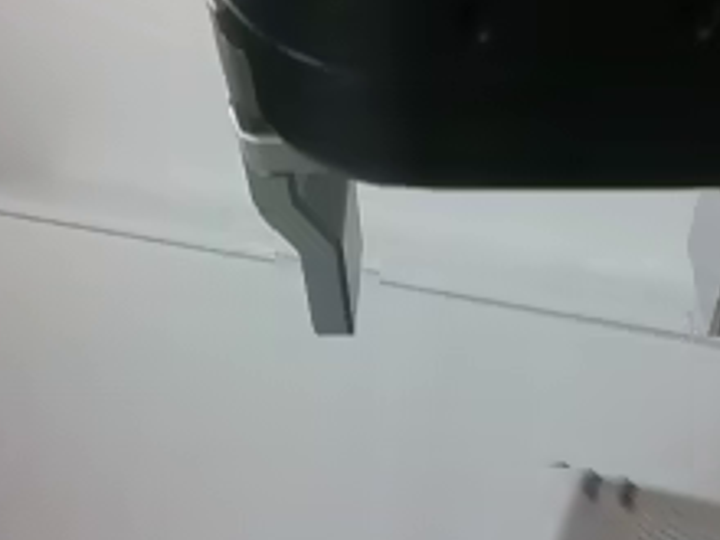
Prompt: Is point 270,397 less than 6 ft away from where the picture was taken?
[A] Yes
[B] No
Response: A

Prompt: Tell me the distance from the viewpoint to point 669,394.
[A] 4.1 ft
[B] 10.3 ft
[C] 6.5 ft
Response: A

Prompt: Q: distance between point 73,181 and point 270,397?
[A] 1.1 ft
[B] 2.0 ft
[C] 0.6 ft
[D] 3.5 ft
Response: B

